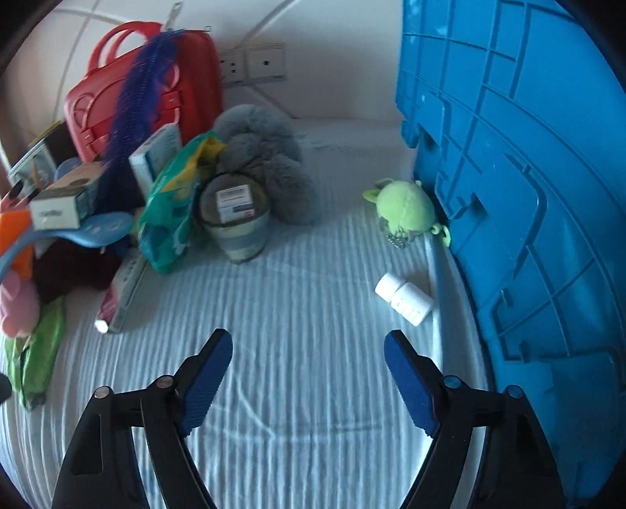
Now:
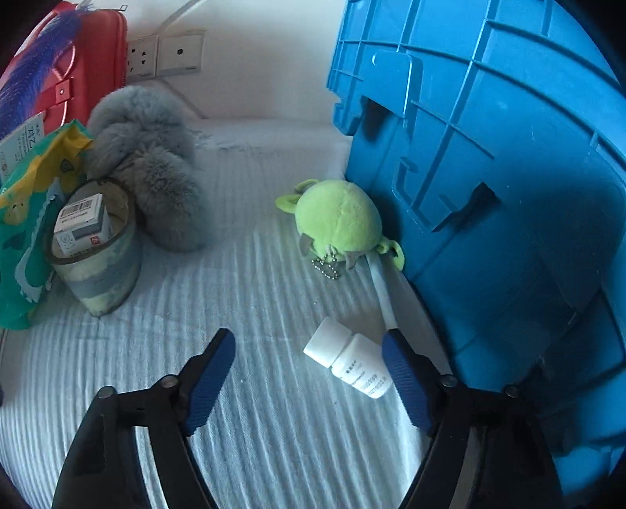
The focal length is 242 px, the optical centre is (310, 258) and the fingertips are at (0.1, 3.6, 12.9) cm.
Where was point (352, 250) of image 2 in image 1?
[412, 230]
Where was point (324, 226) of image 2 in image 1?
[394, 212]
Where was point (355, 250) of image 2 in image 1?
[414, 230]
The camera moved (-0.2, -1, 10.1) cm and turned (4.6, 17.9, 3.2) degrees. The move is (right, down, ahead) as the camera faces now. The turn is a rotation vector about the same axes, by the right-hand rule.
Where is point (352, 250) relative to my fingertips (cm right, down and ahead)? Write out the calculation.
Match in image 1: (412, 230)
Lens distortion: too large to triangulate
Depth by eye ≈ 18.1 cm
Right of the camera = (x − centre x) × depth ÷ focal length = (352 − 310) × 18.1 ÷ 242 = 3.1 cm
Down from the camera = (y − centre y) × depth ÷ focal length = (250 − 258) × 18.1 ÷ 242 = -0.6 cm
From the fingertips = (right, down, depth) − fingertips = (3.1, -0.6, 18.1) − (0.1, 3.6, 12.9) = (3.0, -4.2, 5.2) cm
Would the fingertips close on that exact spot? no
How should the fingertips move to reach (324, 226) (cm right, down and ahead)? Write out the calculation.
Match in image 1: (394, 212)
Lens distortion: too large to triangulate
Depth by eye ≈ 17.8 cm
Right of the camera = (x − centre x) × depth ÷ focal length = (324 − 310) × 17.8 ÷ 242 = 1.0 cm
Down from the camera = (y − centre y) × depth ÷ focal length = (226 − 258) × 17.8 ÷ 242 = -2.4 cm
From the fingertips = (right, down, depth) − fingertips = (1.0, -2.4, 17.8) − (0.1, 3.6, 12.9) = (0.9, -6.0, 4.9) cm
Would the fingertips close on that exact spot? no
